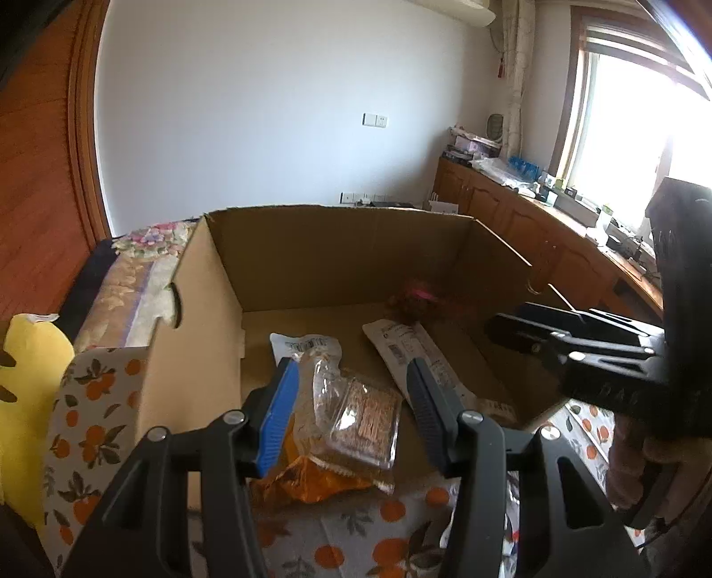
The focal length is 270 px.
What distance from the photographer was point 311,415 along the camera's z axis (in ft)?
0.645

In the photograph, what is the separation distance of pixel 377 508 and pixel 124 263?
939mm

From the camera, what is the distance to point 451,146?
1.794 meters

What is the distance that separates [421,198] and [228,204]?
1497mm

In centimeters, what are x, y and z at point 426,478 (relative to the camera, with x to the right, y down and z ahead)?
(6.0, 15.0, 18.1)

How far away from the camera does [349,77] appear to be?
1356 millimetres

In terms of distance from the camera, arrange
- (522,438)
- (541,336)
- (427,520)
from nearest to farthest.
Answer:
(522,438) < (541,336) < (427,520)

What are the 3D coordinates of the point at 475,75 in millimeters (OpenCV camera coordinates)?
(961, -1729, 1469)

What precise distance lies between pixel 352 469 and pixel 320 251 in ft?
0.668

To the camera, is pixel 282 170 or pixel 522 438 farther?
pixel 282 170

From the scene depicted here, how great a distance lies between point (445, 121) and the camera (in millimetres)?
1704

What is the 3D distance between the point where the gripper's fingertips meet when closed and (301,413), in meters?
0.102

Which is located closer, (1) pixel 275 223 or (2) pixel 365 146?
(1) pixel 275 223

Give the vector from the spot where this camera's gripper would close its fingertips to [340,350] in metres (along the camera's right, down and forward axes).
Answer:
(-0.013, 0.020, 0.137)

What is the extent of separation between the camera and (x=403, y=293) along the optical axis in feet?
1.127

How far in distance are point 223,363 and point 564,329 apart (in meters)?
0.258

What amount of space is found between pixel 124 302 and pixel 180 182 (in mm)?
1313

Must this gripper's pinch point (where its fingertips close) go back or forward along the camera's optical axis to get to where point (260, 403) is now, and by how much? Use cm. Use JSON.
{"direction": "back", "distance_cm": 4.6}

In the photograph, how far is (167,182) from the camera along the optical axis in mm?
1406

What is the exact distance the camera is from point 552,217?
1.095 meters

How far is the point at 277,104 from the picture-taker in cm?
135.6

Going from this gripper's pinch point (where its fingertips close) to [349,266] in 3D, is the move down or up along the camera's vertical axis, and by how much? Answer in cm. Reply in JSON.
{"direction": "up", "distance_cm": 6.6}

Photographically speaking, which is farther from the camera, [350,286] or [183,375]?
[350,286]

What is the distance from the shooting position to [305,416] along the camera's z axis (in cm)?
19.7

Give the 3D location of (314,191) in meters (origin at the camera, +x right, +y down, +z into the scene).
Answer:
(-0.277, -0.735, 1.828)

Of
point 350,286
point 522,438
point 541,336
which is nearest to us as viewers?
point 522,438

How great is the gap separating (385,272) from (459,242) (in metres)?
0.102
